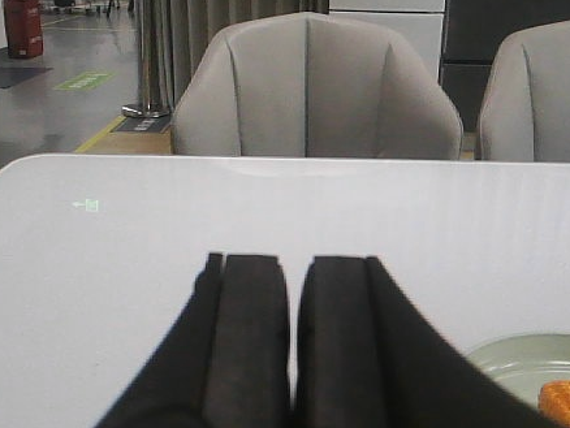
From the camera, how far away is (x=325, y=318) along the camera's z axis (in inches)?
3.83

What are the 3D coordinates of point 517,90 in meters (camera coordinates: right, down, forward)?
(0.411, -0.218, 1.110)

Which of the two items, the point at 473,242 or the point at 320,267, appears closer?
the point at 320,267

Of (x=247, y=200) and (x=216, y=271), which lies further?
(x=247, y=200)

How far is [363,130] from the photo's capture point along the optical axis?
1141mm

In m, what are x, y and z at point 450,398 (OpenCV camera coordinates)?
(0.019, 0.021, 0.075)

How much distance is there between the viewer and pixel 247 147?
1136 millimetres

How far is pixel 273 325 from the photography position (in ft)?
0.308

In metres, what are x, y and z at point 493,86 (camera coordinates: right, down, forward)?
(0.368, -0.224, 1.107)

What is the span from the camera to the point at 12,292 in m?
0.552

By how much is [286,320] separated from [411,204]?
65.5cm

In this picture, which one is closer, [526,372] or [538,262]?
[526,372]

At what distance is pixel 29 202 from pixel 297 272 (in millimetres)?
343

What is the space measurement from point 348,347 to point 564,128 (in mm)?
1182

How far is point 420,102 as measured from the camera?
1077 mm

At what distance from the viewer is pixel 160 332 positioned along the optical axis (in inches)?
19.54

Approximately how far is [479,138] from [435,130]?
81 mm

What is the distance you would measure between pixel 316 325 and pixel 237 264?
0.064 feet

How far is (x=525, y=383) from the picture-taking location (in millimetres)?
423

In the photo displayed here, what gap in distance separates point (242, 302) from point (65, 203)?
2.224 ft

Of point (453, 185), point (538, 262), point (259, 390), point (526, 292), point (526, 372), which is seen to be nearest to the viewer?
point (259, 390)

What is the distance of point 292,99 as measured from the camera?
1156 mm

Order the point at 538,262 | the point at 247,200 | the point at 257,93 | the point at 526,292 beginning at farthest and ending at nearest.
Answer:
1. the point at 257,93
2. the point at 247,200
3. the point at 538,262
4. the point at 526,292
